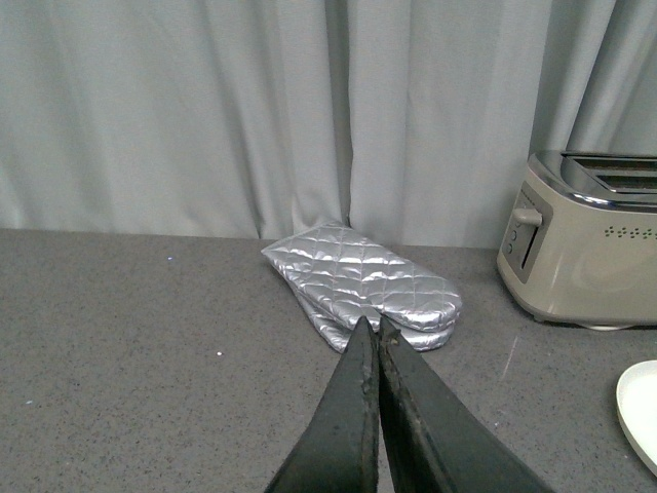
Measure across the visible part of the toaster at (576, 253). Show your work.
Physical size ≈ 21.7 cm
Opposite edges: (576, 153), (576, 324)
Apparent size = 324 - 153 = 171 px
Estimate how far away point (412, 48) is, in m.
0.53
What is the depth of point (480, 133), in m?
0.58
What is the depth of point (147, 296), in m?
0.55
